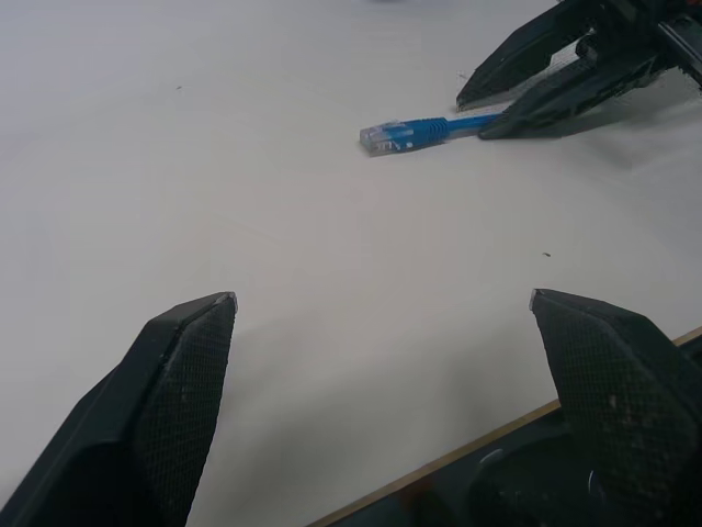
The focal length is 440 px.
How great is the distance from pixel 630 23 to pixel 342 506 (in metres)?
0.221

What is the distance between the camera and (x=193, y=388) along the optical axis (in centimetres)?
7.5

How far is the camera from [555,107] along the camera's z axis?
196 mm

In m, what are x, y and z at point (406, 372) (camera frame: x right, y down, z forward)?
(0.017, 0.033, 0.132)

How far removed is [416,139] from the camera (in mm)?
199

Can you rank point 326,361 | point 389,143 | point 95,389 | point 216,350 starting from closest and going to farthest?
1. point 95,389
2. point 216,350
3. point 326,361
4. point 389,143

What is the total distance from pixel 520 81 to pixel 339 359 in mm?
184

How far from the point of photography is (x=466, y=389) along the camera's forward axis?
0.131m

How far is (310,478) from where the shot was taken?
0.110 meters

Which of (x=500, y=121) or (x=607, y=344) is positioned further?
(x=500, y=121)

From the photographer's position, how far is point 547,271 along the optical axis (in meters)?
0.162

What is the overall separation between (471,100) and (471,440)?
0.567 ft

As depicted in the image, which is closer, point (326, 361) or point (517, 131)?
point (326, 361)

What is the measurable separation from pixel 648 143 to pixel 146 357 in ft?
0.838

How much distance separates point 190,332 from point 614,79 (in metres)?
0.204

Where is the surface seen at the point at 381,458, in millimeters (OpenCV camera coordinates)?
(8, 53, 118)

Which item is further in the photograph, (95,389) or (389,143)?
(389,143)

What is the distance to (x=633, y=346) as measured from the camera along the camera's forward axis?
0.221 feet

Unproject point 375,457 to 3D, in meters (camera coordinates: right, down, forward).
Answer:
(0.007, 0.052, 0.117)

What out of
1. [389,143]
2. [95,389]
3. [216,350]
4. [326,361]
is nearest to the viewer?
[95,389]

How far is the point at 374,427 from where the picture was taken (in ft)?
0.399

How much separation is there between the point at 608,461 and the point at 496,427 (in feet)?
0.181

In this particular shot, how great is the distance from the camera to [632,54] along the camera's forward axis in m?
0.184
